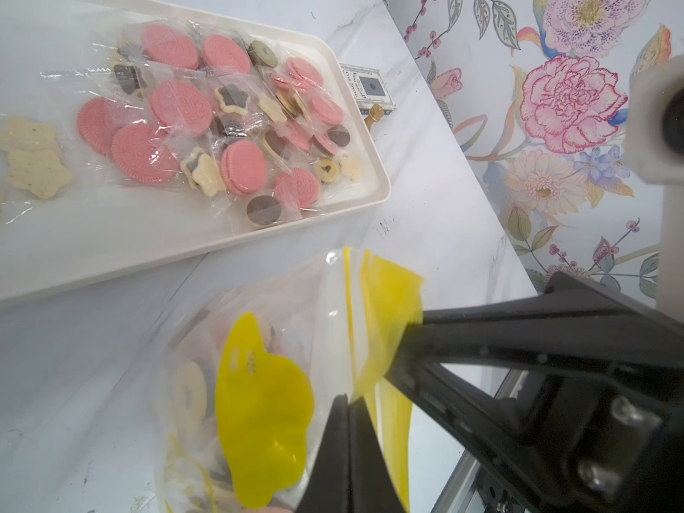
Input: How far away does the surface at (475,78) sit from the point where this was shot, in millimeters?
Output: about 552 mm
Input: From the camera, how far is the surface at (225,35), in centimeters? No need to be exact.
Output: about 29 cm
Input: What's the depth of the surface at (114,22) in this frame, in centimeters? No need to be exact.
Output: about 25 cm
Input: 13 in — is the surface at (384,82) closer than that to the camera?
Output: no
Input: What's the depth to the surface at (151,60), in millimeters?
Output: about 238 mm
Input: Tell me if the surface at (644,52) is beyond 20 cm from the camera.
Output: yes
